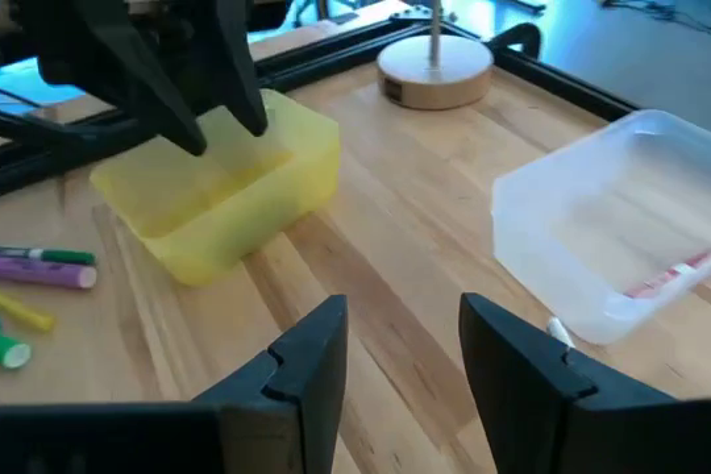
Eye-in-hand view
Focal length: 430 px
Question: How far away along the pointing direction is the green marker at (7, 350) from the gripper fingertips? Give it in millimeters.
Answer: Close to 156 mm.

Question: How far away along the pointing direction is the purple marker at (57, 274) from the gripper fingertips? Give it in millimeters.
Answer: Close to 221 mm.

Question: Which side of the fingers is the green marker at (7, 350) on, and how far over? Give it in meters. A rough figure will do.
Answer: Approximately 0.27 m left.

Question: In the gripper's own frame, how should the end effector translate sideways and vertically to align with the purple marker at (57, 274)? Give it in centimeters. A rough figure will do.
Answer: You'd move 27 cm left and 10 cm down.

